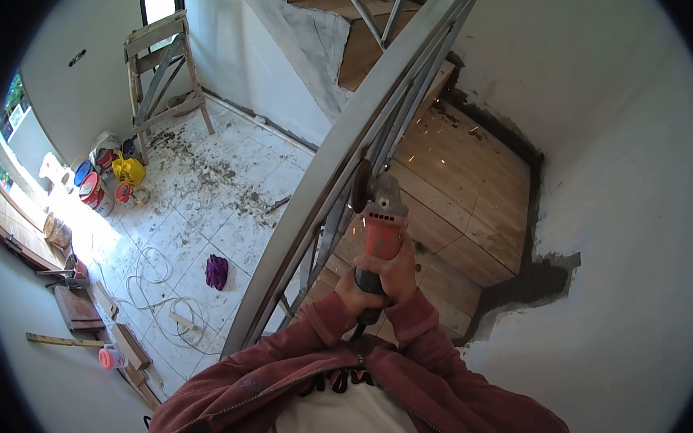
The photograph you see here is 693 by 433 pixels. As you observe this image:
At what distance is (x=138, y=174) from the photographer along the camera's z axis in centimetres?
177.9

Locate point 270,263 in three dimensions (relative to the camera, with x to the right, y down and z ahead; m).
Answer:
(-0.101, 0.063, 0.312)

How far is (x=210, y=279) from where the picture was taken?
5.122ft

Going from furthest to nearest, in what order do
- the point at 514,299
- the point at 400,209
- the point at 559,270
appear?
1. the point at 514,299
2. the point at 559,270
3. the point at 400,209

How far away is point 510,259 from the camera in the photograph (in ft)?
2.714

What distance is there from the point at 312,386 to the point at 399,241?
250mm

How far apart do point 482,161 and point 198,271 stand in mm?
1992

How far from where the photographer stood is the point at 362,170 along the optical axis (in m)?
0.381

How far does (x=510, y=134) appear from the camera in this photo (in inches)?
44.60

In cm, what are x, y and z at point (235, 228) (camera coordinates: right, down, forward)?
(-87.9, 9.0, 178.5)

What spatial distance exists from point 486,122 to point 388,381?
1.451 meters

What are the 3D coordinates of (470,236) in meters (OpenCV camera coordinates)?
(0.465, 0.074, 0.836)

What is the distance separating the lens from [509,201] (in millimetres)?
967

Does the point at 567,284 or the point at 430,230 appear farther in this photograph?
the point at 430,230

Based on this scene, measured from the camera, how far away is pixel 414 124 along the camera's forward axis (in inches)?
40.75

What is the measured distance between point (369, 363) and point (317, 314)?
0.365ft

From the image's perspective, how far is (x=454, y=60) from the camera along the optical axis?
98.7 cm

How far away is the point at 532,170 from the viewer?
3.692 ft

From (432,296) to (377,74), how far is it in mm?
916

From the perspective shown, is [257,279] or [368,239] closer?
[257,279]

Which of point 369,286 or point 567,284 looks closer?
point 369,286

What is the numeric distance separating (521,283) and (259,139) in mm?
2436

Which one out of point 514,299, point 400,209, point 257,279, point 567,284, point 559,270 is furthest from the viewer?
point 514,299
